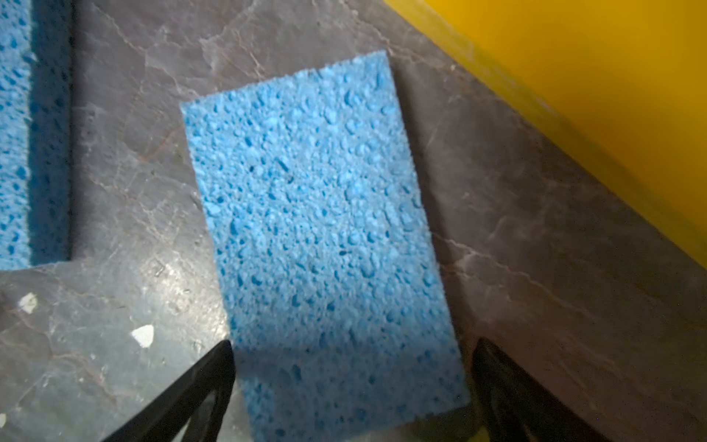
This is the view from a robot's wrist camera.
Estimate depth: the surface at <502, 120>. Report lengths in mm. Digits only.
105
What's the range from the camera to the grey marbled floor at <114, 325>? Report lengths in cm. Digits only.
10.0
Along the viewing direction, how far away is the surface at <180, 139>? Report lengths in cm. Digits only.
10.3
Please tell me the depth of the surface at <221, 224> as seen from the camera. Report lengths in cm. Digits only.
8.7
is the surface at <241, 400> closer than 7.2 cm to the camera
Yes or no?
no
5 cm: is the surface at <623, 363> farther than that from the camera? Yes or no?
yes
